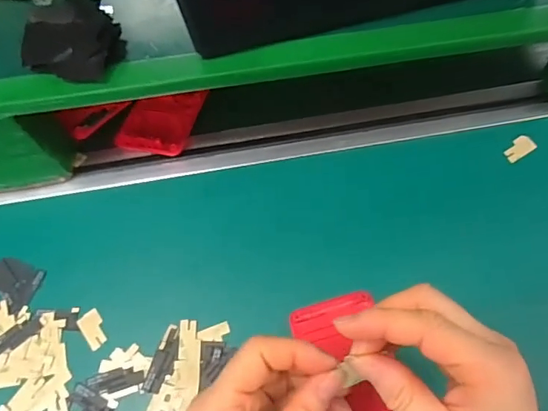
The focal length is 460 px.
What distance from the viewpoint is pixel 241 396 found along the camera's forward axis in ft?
0.707

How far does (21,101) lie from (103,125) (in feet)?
0.322

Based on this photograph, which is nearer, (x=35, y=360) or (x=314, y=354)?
(x=314, y=354)

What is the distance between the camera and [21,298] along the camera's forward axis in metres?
0.370

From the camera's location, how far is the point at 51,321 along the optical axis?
35.9cm

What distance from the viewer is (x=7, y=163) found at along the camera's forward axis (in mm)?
372

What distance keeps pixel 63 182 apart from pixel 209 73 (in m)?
0.180

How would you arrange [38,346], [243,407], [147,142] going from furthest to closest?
[147,142] > [38,346] > [243,407]

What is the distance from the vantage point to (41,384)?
0.340 metres

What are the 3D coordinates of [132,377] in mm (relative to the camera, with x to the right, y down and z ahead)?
(-98, 120, 335)

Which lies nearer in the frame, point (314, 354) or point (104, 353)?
point (314, 354)

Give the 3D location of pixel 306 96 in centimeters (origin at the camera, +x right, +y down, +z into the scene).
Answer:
(4.1, -13.1, 55.5)

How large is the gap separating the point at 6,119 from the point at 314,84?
33.2cm

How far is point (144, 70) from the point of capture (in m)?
0.318

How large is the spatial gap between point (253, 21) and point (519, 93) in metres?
0.256

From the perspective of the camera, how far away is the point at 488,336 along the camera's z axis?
21.2 cm

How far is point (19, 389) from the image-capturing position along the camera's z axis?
340 millimetres

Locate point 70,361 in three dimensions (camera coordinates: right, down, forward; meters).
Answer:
(-0.143, 0.111, 0.345)

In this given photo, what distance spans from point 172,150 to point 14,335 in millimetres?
181

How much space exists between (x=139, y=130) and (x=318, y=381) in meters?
0.285

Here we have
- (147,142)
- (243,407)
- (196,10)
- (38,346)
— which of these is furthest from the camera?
(147,142)

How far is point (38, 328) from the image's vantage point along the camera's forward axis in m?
0.358

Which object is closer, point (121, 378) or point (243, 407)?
point (243, 407)
